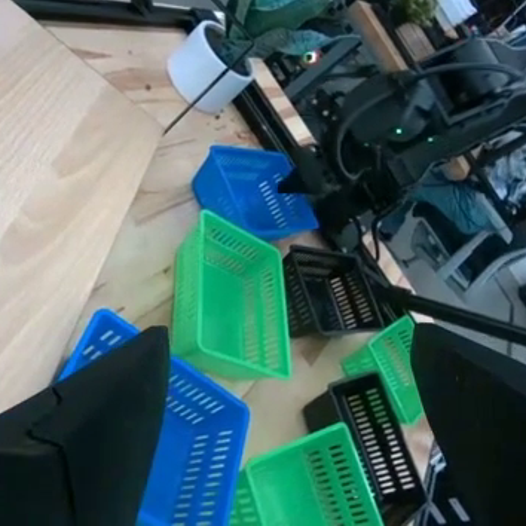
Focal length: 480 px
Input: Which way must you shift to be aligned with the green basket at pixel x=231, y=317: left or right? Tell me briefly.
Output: Going by the photo, left.
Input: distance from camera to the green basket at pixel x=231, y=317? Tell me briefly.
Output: That's 0.524 m.
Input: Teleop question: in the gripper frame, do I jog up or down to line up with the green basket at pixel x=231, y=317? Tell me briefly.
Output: It's down in the gripper's frame.
